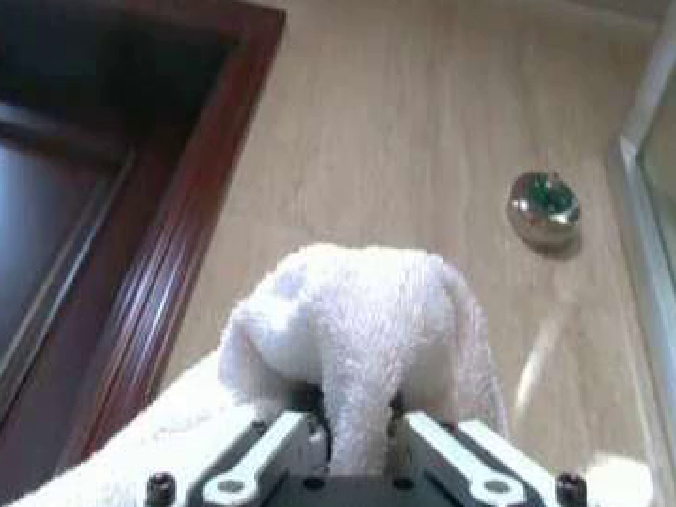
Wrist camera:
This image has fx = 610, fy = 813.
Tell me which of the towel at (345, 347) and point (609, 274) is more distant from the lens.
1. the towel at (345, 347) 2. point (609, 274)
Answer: 2
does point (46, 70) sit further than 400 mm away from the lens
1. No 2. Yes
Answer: 2
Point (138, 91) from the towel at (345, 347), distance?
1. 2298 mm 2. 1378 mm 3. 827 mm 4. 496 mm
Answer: 3
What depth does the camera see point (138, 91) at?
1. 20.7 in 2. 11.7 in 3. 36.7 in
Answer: 3
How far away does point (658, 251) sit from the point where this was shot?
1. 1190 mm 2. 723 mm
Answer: 2
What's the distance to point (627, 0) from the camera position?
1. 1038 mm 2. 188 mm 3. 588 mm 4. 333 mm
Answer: 1
